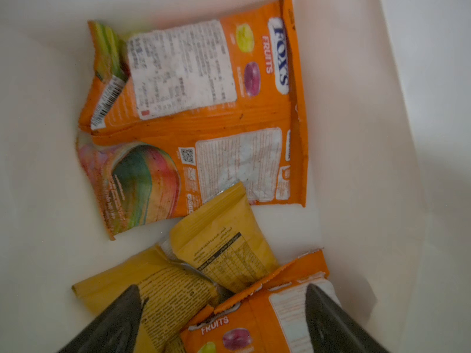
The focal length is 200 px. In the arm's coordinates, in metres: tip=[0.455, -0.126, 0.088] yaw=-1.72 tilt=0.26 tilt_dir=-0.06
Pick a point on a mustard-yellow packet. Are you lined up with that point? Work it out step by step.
Mustard-yellow packet: at (154, 288)
Spot straight below the gripper: (224, 237)
Offset right in the picture ≈ -0.052 m
Offset up in the picture ≈ -0.036 m
Picture right, in the arm's axes = (cos(yaw), sin(yaw)) = (cos(-1.72), sin(-1.72)) = (-0.149, -0.989)
Picture up, in the arm's axes = (-sin(yaw), cos(yaw)) = (0.989, -0.149)
Move = offset right × picture right + offset up × picture up = -0.052 × (-0.149, -0.989) + (-0.036) × (0.989, -0.149) = (-0.028, 0.057) m
Target = tip + move = (0.455, -0.126) + (-0.028, 0.057) = (0.427, -0.069) m
Distance to move = √((-0.028)² + 0.057²) = 0.064 m
Lined up (within 0.02 m)? 0.064 ≥ 0.02, so no
